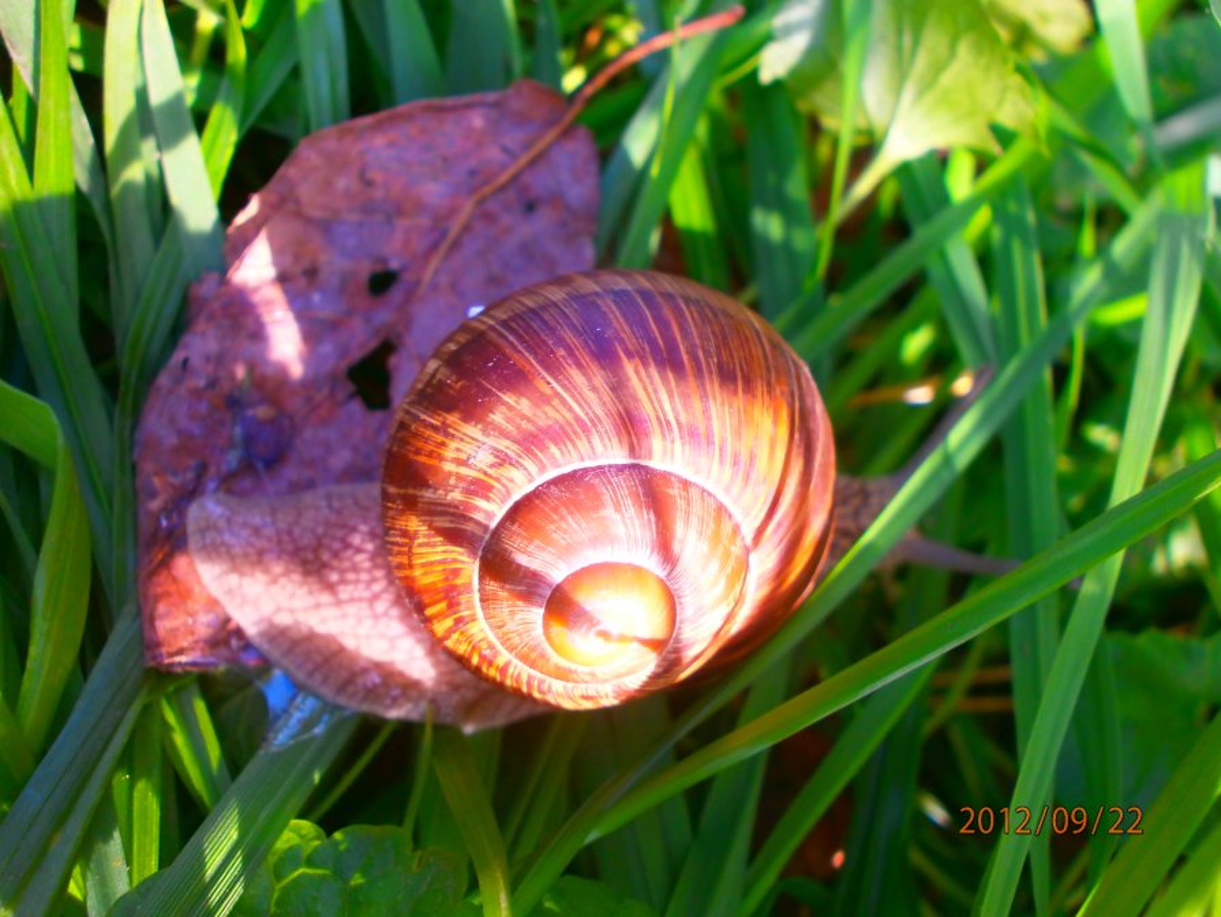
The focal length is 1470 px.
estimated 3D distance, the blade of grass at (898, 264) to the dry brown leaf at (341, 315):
0.047 m
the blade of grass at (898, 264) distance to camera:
0.127 m
